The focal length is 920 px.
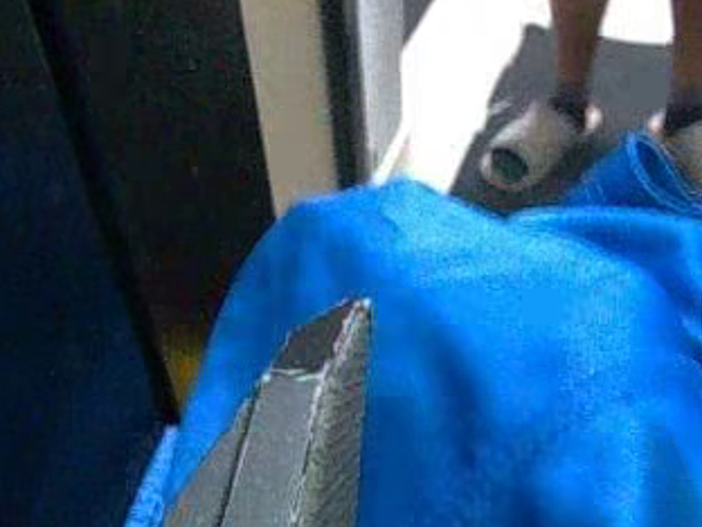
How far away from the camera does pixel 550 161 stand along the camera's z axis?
130.1cm

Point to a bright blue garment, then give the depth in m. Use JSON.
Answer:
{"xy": [595, 422], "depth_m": 0.123}

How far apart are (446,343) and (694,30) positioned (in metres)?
1.212

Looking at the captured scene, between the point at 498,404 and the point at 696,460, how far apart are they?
0.028m

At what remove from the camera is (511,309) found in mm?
142

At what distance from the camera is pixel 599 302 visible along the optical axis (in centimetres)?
14.0

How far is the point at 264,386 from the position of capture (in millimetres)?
91

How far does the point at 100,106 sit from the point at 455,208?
0.100 meters

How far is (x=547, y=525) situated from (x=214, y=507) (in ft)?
0.178

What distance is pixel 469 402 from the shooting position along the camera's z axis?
13.3 centimetres

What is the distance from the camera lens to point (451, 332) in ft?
0.464

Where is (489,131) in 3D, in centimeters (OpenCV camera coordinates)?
(21.2, -20.3, 139.7)

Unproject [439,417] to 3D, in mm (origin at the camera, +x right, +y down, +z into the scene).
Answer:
(13, 23, 136)

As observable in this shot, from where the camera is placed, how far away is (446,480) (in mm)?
131

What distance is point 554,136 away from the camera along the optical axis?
51.28 inches
